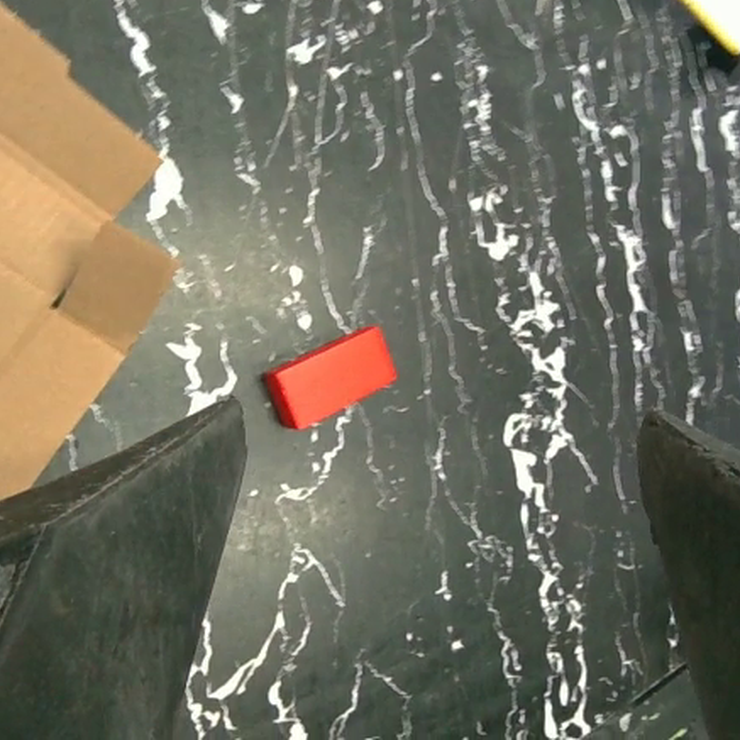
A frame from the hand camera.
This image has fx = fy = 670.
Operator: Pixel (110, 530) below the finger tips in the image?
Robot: yes
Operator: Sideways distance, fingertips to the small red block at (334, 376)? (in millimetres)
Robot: left by 50 millimeters
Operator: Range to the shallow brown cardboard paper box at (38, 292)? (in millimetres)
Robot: around 217 millimeters
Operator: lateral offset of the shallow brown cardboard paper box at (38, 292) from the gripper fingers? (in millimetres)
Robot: left by 133 millimeters
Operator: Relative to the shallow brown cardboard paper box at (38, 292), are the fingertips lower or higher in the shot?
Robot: lower
